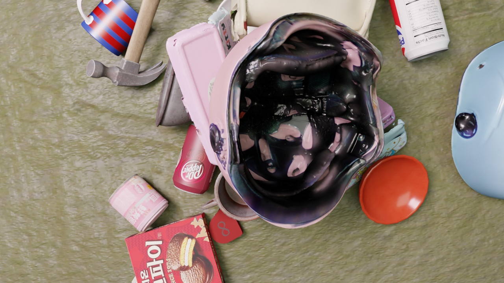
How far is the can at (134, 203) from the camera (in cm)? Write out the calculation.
Edges: (119, 186), (155, 220)
True size ~ 8.5 cm
Apparent size = sqrt((155 - 119)**2 + (220 - 186)**2) = 50 px
Focal length ~ 360 px
Distance = focal length * true size / apparent size = 360 * 8.5 / 50 = 61.2 cm
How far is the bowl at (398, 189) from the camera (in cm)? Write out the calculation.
Edges: (359, 189), (428, 189)
True size ~ 11.5 cm
Apparent size = 428 - 359 = 69 px
Distance = focal length * true size / apparent size = 360 * 11.5 / 69 = 60.0 cm
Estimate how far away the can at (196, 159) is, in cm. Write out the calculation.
Edges: (194, 126), (175, 187)
True size ~ 10.7 cm
Apparent size = sqrt((194 - 175)**2 + (187 - 126)**2) = 64 px
Distance = focal length * true size / apparent size = 360 * 10.7 / 64 = 60.2 cm
